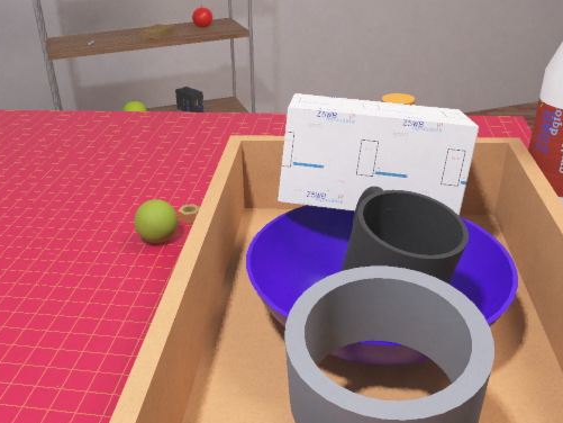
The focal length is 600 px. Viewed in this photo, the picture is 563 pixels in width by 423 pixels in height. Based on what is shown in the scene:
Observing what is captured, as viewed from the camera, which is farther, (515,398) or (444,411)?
(515,398)

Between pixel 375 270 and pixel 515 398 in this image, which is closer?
pixel 375 270

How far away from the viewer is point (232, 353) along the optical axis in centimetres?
41.4

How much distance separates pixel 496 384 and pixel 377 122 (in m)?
0.190

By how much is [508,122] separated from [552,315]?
42.9 cm

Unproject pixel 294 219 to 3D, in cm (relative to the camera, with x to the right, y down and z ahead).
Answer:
(1.0, 0.7, 48.0)

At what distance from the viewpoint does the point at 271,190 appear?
0.587 metres

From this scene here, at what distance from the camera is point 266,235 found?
0.456 metres

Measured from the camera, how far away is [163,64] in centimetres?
284.4

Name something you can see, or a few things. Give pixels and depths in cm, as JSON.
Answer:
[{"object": "box", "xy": [373, 151], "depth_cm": 43.8}, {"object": "ball", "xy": [155, 221], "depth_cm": 52.4}]

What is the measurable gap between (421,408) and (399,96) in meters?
0.387

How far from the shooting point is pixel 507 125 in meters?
0.786

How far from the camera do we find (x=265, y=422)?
361 millimetres

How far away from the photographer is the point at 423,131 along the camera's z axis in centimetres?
43.1

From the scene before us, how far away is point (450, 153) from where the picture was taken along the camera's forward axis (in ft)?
1.424

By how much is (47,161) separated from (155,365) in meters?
0.492

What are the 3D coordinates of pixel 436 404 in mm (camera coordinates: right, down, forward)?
(64, 80, 252)
